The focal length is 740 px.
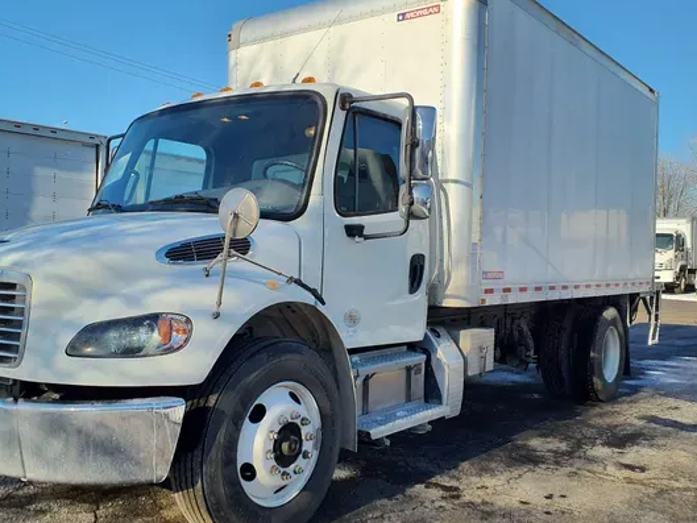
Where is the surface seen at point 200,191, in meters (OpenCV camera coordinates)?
(-0.92, -0.44, 4.60)

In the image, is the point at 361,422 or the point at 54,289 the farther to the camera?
the point at 361,422

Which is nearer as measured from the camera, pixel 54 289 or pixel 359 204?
pixel 54 289

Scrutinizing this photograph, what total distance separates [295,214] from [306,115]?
0.72 meters

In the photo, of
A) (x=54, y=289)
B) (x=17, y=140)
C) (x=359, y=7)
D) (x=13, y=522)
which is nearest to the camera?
(x=54, y=289)

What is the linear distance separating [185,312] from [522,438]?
421cm

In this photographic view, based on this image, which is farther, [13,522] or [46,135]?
[46,135]

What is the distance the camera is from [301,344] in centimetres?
414

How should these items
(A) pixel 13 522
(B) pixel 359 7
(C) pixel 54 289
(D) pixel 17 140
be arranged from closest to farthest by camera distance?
(C) pixel 54 289, (A) pixel 13 522, (B) pixel 359 7, (D) pixel 17 140

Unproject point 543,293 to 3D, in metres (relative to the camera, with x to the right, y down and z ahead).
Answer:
(1.88, 0.30, 7.10)

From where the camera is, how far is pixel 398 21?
588cm

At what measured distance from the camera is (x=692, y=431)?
713 cm

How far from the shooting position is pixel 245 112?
4.87m

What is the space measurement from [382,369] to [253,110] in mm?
1946

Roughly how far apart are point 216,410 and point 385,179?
2.07 meters

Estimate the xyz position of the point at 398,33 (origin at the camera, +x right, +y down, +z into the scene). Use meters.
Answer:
(0.40, -1.82, 5.88)

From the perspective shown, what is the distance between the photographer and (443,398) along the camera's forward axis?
5537mm

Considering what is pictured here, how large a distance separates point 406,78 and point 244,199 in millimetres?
2735

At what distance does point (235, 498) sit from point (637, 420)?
528cm

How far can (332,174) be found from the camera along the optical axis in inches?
180

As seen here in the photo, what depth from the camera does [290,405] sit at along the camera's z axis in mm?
4026

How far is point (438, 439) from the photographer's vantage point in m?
6.54

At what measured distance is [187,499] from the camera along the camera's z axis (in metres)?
3.64
